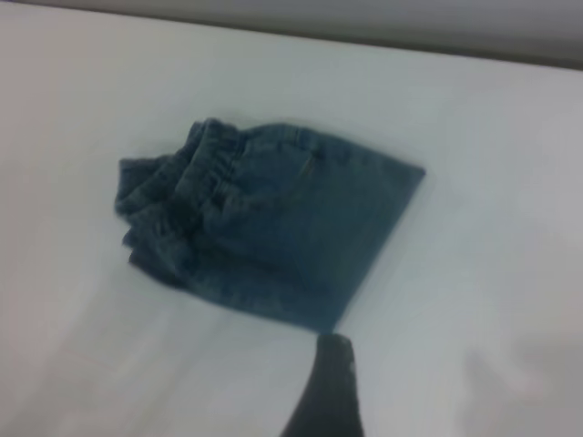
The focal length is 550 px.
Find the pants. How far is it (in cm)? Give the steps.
Pixel: (273, 228)
Opposite edges: (120, 168), (377, 253)
Span in pixels = √((377 − 120)² + (253 − 168)²) = 271 px
True span ≈ 30.1 cm
Distance from the camera = focal length × true span / span in pixels = 550 × 30.1 / 271 = 61.1 cm
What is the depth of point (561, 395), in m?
0.490
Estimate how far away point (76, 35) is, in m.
0.752
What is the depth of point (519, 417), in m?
0.496
